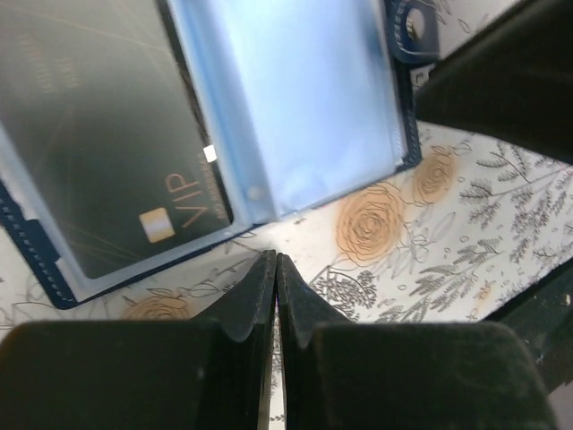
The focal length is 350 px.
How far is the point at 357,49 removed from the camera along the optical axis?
128mm

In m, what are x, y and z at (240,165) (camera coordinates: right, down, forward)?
(-0.014, -0.019, 0.124)

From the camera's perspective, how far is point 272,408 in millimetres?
105

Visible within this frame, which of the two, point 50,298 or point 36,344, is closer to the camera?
point 36,344

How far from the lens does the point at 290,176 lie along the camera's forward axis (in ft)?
0.435

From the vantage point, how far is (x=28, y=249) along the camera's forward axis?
0.112 meters

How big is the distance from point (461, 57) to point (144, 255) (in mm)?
123

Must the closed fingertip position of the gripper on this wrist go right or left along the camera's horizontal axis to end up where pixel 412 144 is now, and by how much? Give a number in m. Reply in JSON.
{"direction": "right", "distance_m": 0.060}

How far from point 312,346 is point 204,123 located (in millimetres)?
94

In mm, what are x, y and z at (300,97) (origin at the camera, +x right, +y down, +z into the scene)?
(7, -43, 125)

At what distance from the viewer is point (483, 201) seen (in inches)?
7.78

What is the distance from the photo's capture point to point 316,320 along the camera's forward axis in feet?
0.255

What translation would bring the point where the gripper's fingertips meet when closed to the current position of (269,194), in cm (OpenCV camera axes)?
(-0.2, -2.7, -1.8)

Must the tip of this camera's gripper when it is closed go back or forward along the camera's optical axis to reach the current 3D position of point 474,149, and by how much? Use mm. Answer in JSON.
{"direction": "forward", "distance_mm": 33}

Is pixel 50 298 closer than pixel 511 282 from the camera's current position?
Yes

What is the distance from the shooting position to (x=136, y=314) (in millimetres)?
136

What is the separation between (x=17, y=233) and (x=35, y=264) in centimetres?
1.2

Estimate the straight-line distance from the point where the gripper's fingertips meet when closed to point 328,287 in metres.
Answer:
0.036

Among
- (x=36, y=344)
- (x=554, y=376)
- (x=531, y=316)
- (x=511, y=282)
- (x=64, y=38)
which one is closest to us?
(x=36, y=344)

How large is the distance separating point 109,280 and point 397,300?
0.477ft

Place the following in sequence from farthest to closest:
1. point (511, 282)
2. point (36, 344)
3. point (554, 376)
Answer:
point (554, 376) → point (511, 282) → point (36, 344)

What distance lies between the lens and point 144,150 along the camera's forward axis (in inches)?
4.32

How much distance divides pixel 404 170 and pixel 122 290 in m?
0.134

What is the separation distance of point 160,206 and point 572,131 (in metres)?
0.130

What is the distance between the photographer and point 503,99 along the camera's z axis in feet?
0.359

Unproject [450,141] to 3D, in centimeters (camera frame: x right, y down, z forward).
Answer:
(8.6, -3.8, 17.5)

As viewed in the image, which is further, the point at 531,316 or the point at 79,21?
the point at 531,316
